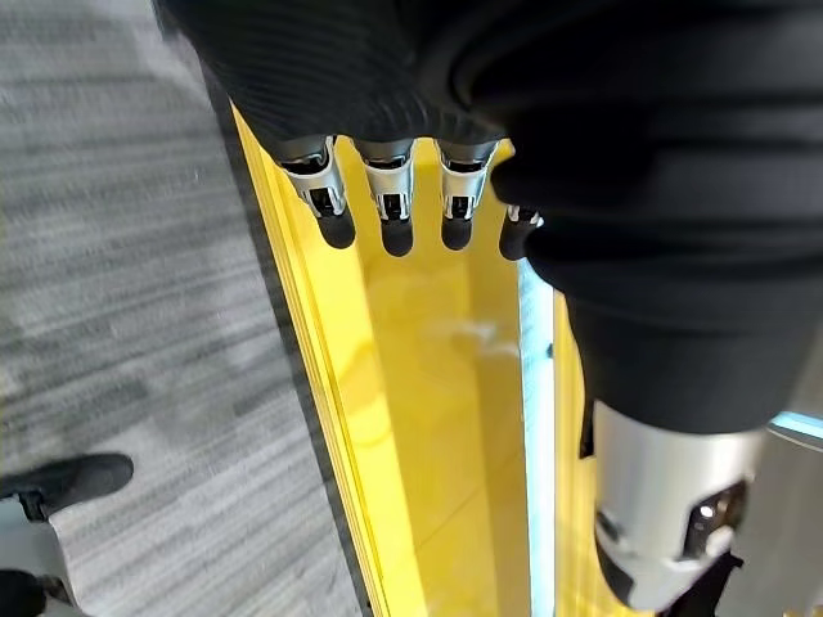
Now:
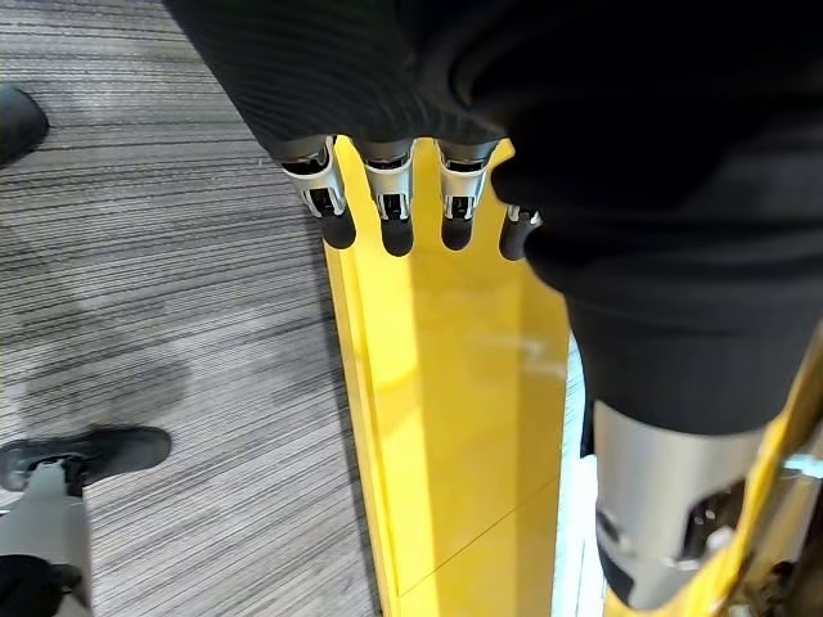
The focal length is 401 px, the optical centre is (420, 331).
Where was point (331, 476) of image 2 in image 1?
[303, 479]
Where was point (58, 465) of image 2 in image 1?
[16, 501]
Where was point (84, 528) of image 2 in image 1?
[58, 557]
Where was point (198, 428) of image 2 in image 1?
[160, 448]
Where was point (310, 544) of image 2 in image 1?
[289, 549]
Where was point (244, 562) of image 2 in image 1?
[224, 576]
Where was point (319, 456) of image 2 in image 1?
[289, 462]
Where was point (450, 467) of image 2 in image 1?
[418, 451]
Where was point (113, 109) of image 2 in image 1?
[36, 134]
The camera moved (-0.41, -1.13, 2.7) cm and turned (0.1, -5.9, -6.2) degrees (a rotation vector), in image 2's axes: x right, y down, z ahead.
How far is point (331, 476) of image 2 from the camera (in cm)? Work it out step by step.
Match in image 1: (303, 479)
Lens distortion: small
Without the rotation = (303, 479) rotated by (-0.1, 5.9, 6.2) degrees = (332, 465)
Disparity in y = 465 - 476 = -11 px
Pixels from centre = 465 - 331 = 134 px
Depth = (focal length * move down - pixels from centre * move ahead) / disparity = (401 * (-1.13) - 134 * 2.7) / (-11) = (-453.13 - 361.8) / (-11) = -814.93 / (-11) = 74.1 cm
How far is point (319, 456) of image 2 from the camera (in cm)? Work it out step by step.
Match in image 1: (289, 462)
Lens distortion: small
Without the rotation = (289, 462) rotated by (-0.1, 5.9, 6.2) degrees = (320, 447)
Disparity in y = 447 - 456 = -9 px, too small to triangulate
Depth ~ 70.7 cm
